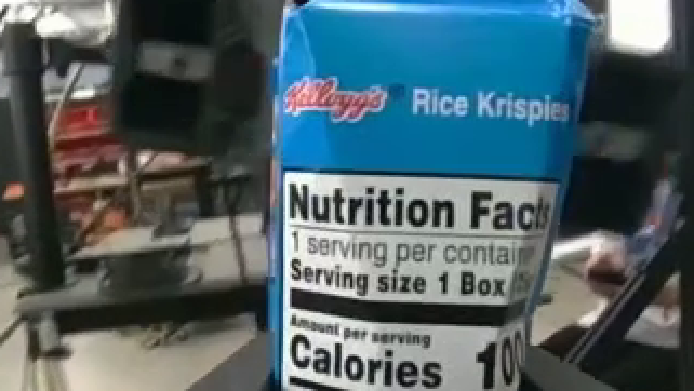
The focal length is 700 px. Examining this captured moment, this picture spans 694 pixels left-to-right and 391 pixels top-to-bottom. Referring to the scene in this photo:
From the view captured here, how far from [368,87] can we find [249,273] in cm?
95.4

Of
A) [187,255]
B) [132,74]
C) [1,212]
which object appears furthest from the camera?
[1,212]

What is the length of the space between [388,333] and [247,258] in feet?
3.37

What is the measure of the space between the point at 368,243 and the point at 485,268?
1.4 centimetres

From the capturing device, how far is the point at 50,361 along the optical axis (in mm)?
1073

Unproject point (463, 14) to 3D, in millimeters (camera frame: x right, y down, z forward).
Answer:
(13, -20, 78)

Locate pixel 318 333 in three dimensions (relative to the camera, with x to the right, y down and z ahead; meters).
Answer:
(-0.003, 0.017, 0.084)

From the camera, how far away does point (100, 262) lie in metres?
1.08

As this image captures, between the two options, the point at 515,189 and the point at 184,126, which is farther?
the point at 184,126

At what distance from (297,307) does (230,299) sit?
0.93m

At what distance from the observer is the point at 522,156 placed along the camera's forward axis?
0.261ft

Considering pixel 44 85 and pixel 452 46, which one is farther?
pixel 44 85

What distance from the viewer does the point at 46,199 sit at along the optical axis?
102.1 centimetres

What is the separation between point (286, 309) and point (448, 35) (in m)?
0.04

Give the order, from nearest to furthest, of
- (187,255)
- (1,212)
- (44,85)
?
(44,85) < (187,255) < (1,212)

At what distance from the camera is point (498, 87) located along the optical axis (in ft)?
0.26

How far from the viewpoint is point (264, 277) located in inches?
39.40

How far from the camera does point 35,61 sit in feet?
3.27

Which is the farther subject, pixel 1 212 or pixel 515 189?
pixel 1 212

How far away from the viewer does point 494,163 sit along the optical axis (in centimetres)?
7.9

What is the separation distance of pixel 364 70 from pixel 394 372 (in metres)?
0.04

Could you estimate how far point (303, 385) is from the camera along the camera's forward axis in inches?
3.36

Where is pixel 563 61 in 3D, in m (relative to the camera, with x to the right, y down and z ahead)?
(0.024, -0.015, 0.079)
